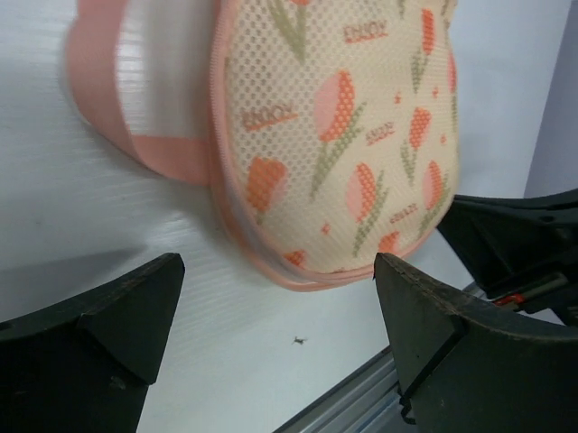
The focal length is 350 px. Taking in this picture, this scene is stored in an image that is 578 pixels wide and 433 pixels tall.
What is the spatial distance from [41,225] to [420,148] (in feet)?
0.594

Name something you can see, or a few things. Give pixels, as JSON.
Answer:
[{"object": "bag", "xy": [351, 134]}]

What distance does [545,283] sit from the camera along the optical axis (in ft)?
0.768

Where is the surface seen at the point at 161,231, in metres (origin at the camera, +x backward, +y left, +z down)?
(-0.162, 0.060, 0.004)

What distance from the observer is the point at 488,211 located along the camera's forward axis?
9.79 inches

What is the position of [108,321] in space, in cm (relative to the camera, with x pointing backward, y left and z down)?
(-9.1, 4.8, 2.6)

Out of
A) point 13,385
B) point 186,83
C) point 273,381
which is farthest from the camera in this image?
point 273,381

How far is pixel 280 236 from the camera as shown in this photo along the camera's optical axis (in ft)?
0.499

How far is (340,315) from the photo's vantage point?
288mm

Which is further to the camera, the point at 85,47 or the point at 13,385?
the point at 85,47

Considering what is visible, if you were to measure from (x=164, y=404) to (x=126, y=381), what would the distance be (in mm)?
103

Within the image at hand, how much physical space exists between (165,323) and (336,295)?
0.548 ft

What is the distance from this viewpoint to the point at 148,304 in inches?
4.58

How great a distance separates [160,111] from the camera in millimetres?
148

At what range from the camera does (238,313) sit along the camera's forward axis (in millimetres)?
209

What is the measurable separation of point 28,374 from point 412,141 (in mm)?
182

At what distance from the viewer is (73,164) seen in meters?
0.131

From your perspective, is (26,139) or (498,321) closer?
(498,321)
